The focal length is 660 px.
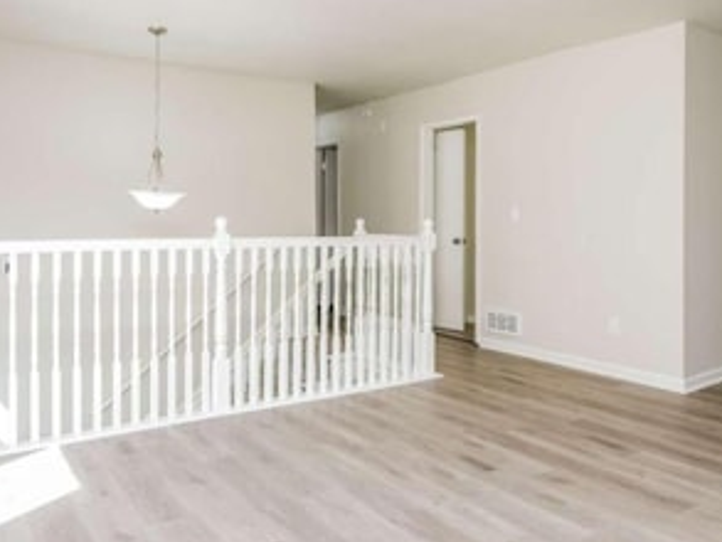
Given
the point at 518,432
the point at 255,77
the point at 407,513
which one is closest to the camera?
the point at 407,513

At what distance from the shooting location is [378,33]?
466 centimetres

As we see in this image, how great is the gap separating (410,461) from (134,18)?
337cm

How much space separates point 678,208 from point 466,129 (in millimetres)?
2770

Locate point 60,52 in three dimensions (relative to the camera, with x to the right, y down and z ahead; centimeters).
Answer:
(-235, -174, 527)

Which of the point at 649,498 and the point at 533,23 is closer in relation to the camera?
the point at 649,498

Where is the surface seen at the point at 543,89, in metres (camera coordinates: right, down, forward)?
(1.51, -1.50, 5.26)

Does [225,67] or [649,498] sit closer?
[649,498]

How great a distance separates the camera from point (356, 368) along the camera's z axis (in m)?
4.86

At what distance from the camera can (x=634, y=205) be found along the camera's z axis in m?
4.58

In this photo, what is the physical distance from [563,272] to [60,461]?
12.1 feet

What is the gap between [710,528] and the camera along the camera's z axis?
244cm

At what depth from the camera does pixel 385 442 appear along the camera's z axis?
346cm

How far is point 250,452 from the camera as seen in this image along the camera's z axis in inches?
132

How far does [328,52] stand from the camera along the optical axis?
17.2 ft

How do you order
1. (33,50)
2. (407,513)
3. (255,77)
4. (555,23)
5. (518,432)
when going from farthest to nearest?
(255,77), (33,50), (555,23), (518,432), (407,513)

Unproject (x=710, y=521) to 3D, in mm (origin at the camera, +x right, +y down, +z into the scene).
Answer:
(1340, 944, 2498)

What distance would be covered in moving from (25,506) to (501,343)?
3.97 m

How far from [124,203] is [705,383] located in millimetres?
4669

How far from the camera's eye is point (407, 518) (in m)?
2.58

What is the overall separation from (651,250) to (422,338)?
173cm

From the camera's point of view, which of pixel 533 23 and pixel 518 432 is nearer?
pixel 518 432

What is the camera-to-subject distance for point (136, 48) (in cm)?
522
